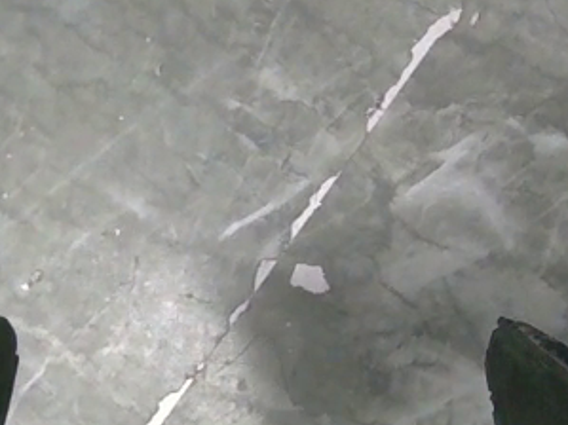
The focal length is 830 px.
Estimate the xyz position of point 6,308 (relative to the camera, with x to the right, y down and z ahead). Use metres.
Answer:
(-0.071, 0.025, 0.209)

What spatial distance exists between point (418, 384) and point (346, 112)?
58 millimetres

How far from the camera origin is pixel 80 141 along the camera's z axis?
0.202 metres

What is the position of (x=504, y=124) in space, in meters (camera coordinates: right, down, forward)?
(0.043, -0.017, 0.163)

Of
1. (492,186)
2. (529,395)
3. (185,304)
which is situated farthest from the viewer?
(185,304)

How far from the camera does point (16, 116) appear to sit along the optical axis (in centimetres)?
21.0

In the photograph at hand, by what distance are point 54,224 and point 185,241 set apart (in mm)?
37

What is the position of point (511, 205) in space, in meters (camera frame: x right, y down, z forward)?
(0.045, -0.001, 0.162)

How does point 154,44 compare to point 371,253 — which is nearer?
point 371,253

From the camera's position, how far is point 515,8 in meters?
0.163

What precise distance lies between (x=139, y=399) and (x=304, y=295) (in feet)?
0.161

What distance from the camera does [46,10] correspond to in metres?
0.207

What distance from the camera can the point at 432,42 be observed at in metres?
0.169

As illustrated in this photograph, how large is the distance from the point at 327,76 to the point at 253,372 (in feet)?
0.219

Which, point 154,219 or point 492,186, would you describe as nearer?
point 492,186

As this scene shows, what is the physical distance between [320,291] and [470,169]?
0.040m

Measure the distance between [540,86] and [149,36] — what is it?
3.55 inches

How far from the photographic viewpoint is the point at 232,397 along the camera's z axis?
18.4 centimetres

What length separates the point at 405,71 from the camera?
0.171m

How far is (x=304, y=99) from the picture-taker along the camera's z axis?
0.179 metres

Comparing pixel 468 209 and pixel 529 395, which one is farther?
pixel 468 209

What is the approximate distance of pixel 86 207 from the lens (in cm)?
20.0

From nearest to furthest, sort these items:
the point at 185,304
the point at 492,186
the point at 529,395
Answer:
the point at 529,395 → the point at 492,186 → the point at 185,304
